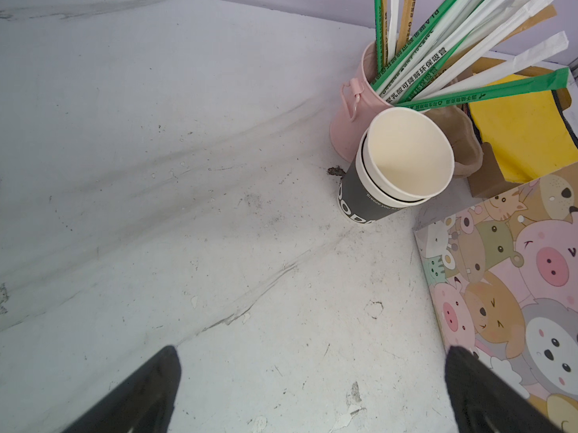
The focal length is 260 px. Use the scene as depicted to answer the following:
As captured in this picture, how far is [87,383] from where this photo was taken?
26.0 centimetres

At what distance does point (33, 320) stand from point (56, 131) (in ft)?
0.61

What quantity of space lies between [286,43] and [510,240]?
1.286ft

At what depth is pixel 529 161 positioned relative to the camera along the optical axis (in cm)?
36.6

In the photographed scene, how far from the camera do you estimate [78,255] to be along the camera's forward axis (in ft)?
0.95

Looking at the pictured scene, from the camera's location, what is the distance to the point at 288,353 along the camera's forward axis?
0.29 metres

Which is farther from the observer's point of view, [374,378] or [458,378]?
[374,378]

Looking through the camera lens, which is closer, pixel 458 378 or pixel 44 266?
pixel 458 378

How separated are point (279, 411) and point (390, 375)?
127 mm

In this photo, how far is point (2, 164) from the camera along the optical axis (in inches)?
11.99

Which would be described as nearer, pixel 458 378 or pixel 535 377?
pixel 458 378

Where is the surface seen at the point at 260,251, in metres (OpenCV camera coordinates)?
(-0.032, 0.038, 0.314)

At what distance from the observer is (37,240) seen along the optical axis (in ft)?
0.95

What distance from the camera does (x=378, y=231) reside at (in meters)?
0.34

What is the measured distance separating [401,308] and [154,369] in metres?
0.30

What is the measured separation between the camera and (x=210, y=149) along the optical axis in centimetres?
34.3

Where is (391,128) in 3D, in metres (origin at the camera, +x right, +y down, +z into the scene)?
(0.103, -0.082, 0.254)
